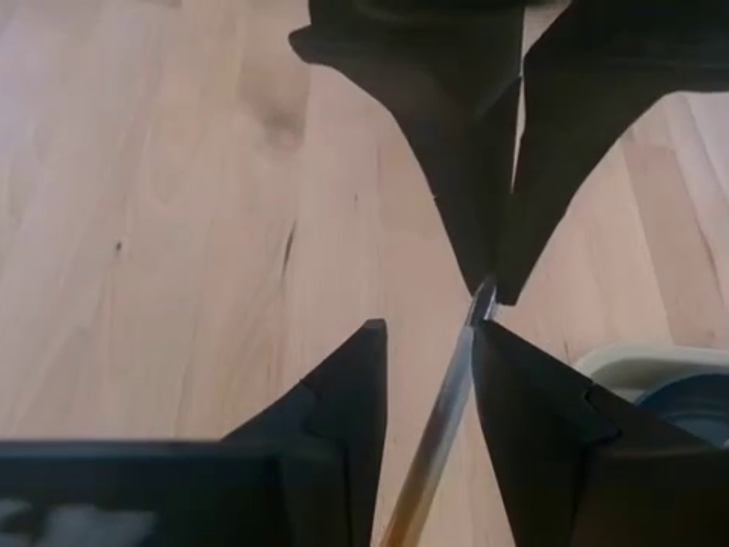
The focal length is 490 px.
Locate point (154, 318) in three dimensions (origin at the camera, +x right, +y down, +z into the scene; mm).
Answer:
(-103, 22, 244)

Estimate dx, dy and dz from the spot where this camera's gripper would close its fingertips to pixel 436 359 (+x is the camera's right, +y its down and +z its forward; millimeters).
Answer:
(24, 27, 152)

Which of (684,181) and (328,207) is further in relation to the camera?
(684,181)

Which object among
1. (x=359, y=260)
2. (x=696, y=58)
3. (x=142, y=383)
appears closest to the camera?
(x=696, y=58)

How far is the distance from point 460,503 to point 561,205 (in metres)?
0.174

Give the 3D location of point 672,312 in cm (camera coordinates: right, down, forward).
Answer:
(19.2, 2.4, 29.9)

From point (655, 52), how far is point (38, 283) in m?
0.265

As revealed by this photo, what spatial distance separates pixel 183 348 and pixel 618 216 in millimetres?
283

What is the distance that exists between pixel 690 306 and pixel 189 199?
31.1cm

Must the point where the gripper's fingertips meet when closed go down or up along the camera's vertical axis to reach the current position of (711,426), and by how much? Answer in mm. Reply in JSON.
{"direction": "down", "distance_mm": 63}

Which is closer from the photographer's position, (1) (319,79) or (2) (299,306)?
(2) (299,306)

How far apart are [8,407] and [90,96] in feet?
0.593

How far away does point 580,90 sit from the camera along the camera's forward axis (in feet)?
0.296

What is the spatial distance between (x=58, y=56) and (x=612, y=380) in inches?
14.70

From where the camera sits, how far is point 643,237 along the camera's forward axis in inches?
12.67

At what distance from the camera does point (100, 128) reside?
28.6 cm

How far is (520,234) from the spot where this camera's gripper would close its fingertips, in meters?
0.038

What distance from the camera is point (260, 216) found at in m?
0.279

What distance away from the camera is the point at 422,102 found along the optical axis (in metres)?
0.106

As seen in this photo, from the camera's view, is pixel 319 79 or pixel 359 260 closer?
pixel 359 260

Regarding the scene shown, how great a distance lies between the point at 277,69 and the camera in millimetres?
329

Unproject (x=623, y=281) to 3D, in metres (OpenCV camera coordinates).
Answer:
(0.163, 0.005, 0.303)

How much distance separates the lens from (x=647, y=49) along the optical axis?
80 millimetres

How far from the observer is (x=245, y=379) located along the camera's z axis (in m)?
0.240

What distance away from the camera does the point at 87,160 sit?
10.85 inches

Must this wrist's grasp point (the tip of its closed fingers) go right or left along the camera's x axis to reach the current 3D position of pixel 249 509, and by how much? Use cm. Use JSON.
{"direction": "left", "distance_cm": 2.2}

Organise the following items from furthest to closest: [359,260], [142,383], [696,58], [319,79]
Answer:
[319,79]
[359,260]
[142,383]
[696,58]
